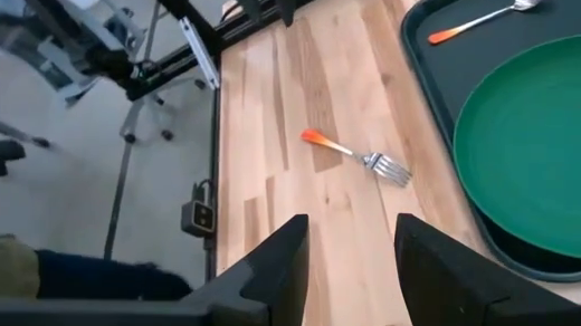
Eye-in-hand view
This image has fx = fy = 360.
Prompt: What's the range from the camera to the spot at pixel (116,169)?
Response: 2934 mm.

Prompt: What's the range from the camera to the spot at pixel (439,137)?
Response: 481 mm.

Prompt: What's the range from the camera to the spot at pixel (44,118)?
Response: 4212 mm.

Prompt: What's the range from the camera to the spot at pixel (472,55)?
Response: 515 mm.

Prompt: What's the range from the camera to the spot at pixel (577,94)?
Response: 392 mm.

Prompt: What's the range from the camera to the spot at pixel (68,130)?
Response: 3731 mm.

